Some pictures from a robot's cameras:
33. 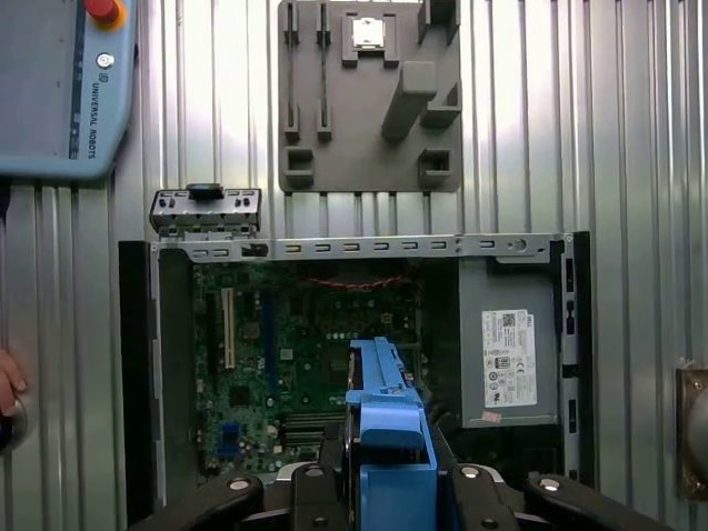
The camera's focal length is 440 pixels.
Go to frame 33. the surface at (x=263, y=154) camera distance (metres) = 0.503
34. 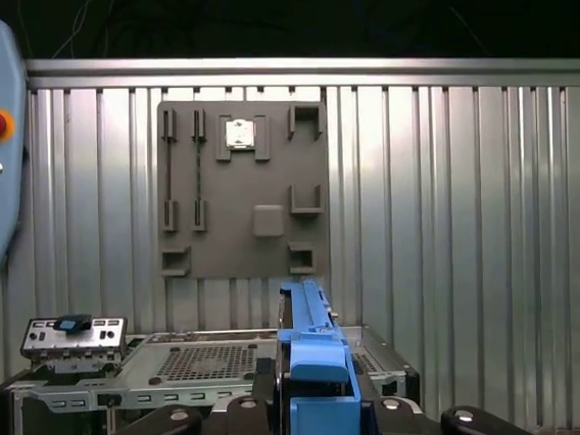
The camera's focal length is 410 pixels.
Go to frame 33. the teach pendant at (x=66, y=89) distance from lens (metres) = 0.461
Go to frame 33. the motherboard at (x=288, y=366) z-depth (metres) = 0.480
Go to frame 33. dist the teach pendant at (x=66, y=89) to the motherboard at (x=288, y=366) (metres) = 0.376
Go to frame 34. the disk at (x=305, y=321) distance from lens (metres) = 0.164
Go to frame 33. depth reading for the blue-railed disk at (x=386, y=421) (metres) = 0.122
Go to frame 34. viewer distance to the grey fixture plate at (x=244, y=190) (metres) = 0.496
